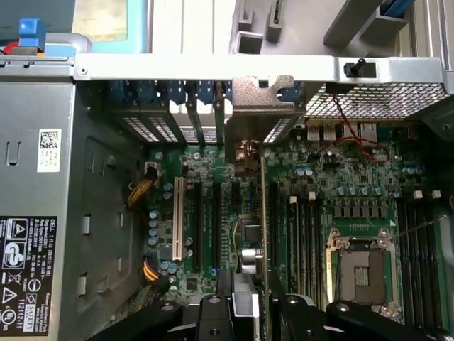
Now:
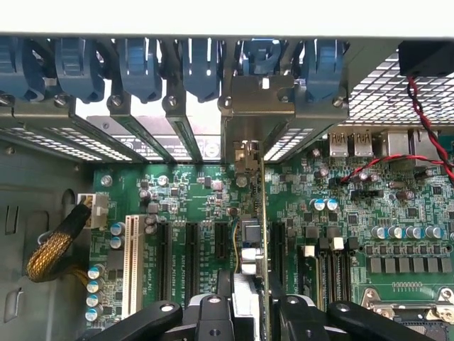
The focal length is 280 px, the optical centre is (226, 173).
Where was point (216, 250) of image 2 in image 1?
[232, 201]
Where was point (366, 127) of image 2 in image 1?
[330, 120]
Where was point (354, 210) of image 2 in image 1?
[324, 177]
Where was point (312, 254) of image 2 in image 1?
[294, 201]
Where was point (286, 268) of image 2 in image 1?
[278, 214]
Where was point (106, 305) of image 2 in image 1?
[160, 237]
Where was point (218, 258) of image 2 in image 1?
[234, 206]
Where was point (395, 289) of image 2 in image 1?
[351, 228]
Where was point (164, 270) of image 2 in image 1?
[198, 214]
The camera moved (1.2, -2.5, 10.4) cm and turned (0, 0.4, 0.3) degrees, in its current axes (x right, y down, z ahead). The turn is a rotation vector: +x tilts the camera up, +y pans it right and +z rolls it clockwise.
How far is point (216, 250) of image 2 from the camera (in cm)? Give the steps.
Match in image 1: (232, 201)
Lens distortion: small
Corrected for the turn = (232, 201) rotated by (0, -0.4, -0.3) degrees = (230, 201)
Disparity in y = 201 - 250 = -49 px
Pixels from centre = 201 - 173 = 28 px
Depth = (focal length · move down - pixels from centre · move ahead) / disparity = (280 · (-2.5) - 28 · 10.4) / (-49) = (-700 - 291.2) / (-49) = -991.2 / (-49) = 20.2 cm
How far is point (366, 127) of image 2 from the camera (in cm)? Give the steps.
Match in image 1: (330, 120)
Lens distortion: small
Corrected for the turn = (330, 120) rotated by (0, -0.4, -0.3) degrees = (328, 120)
Disparity in x = 328 - 366 = -38 px
Pixels from centre = 328 - 226 = 102 px
Depth = (focal length · move right - pixels from centre · move ahead) / disparity = (280 · 1.2 - 102 · 10.4) / (-38) = (336 - 1060.8) / (-38) = -724.8 / (-38) = 19.1 cm
